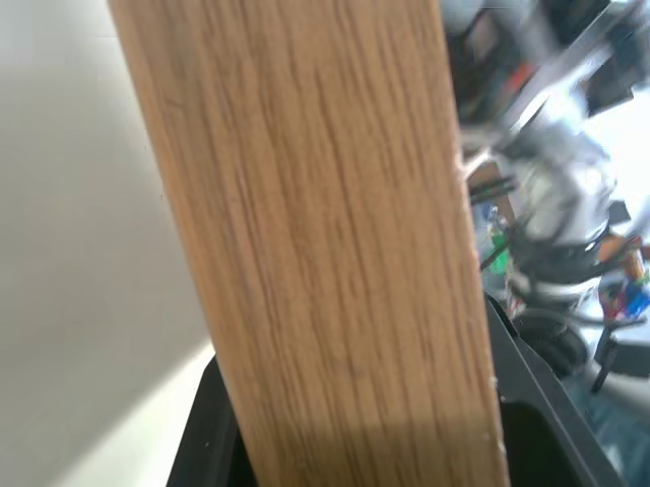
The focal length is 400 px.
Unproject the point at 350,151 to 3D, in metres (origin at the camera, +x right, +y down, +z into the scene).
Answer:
(0.003, -0.012, 0.053)

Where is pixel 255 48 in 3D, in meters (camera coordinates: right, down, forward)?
(-0.009, -0.026, 0.052)

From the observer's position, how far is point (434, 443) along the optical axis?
57 mm

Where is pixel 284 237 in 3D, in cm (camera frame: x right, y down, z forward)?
(-0.5, -0.1, 5.5)

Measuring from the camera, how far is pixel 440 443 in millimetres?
57

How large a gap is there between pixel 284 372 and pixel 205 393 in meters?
0.022

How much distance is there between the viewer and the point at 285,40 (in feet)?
0.170

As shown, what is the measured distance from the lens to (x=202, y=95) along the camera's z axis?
53 millimetres

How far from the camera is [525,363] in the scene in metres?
0.069

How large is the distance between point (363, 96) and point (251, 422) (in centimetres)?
4.8

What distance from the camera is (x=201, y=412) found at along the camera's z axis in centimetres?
6.7

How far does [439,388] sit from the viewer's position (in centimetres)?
5.6

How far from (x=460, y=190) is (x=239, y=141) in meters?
0.030

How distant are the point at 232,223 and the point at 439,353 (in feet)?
0.111

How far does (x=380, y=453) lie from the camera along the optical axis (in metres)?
0.058

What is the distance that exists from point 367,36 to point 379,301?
35 mm

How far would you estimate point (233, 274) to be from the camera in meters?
0.056
